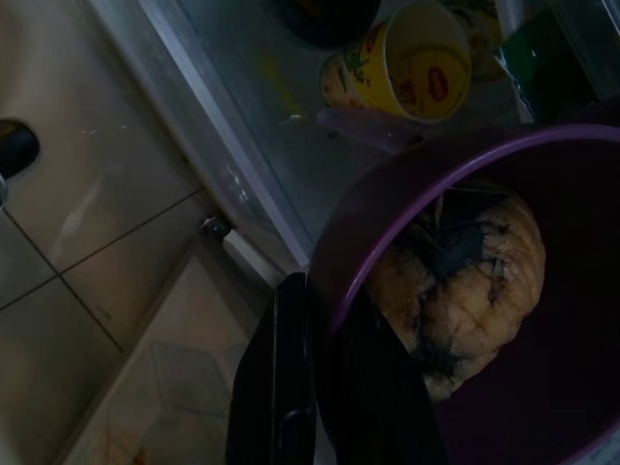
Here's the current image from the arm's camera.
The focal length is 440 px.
Can you tell me whether the yellow cup near (x=408, y=70) or the purple bowl is closer to the camera? Use a full sentence.
Of the yellow cup near (x=408, y=70) and the purple bowl, the camera is closer to the purple bowl.
Would the yellow cup near (x=408, y=70) go between two walls 20 centimeters apart? Reply YES or NO.
YES
Let me check the distance from the purple bowl near (x=545, y=402) to the yellow cup near (x=408, y=70). Use a full sentence.
The estimated distance from the yellow cup near (x=408, y=70) to the purple bowl near (x=545, y=402) is 25.9 centimeters.
